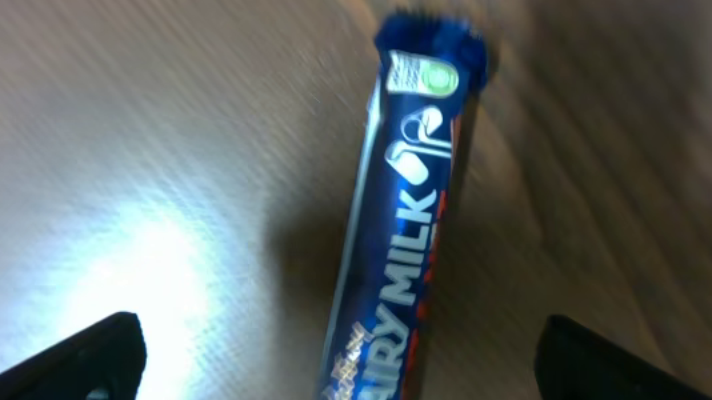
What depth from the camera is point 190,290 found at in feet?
0.47

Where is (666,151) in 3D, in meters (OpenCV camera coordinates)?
(0.104, -0.016, 0.148)

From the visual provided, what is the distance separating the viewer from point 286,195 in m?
0.14

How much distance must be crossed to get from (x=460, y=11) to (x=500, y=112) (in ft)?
0.12

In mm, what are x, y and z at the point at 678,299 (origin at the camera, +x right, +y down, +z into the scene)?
(109, 34, 152)

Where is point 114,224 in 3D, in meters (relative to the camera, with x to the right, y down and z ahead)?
(-0.081, 0.008, 0.141)

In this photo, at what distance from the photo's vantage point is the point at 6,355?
143 millimetres

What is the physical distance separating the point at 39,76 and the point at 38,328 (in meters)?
0.09

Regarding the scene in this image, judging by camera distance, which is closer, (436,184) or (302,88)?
(436,184)

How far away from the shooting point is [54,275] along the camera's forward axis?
14.1 cm

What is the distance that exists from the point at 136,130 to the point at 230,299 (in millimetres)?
64

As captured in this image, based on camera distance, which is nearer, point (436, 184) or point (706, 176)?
point (436, 184)

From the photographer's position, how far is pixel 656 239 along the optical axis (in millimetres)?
150

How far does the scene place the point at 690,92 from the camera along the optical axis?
0.15 m

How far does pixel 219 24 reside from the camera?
5.43 inches

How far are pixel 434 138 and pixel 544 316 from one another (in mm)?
78

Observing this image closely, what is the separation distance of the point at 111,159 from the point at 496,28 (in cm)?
13.5

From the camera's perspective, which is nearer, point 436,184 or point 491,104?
point 436,184

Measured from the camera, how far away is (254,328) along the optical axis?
146mm

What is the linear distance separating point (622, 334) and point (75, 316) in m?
0.18

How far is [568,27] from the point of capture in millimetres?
143
